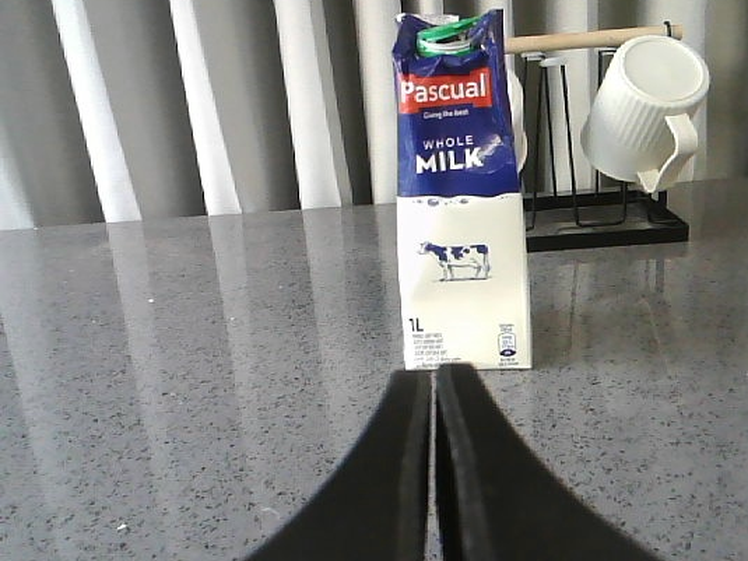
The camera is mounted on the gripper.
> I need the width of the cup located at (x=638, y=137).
Best guess: 85 mm.
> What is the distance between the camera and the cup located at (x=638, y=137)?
The depth is 545 mm.
